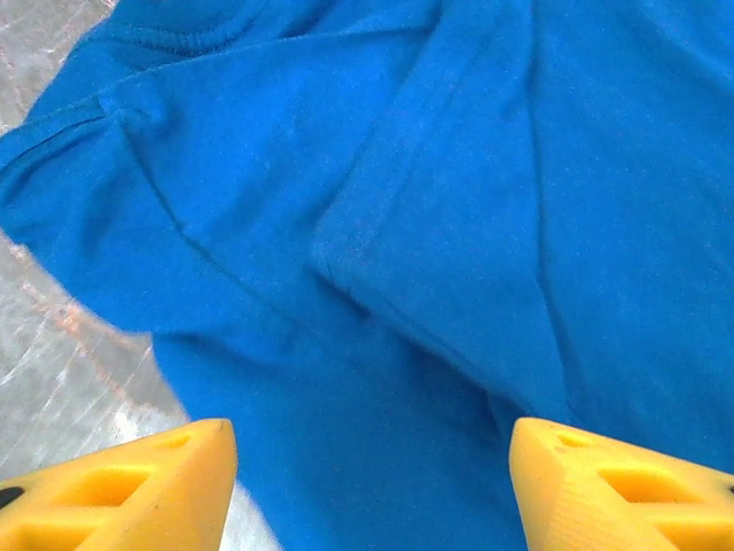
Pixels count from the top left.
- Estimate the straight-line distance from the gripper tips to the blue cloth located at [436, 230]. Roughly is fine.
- 90 mm
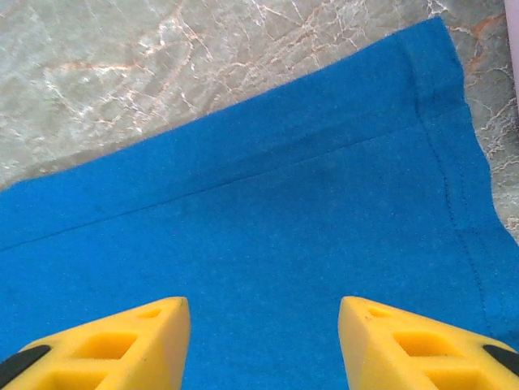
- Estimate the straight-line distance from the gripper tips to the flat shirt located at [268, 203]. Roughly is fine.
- 58 mm
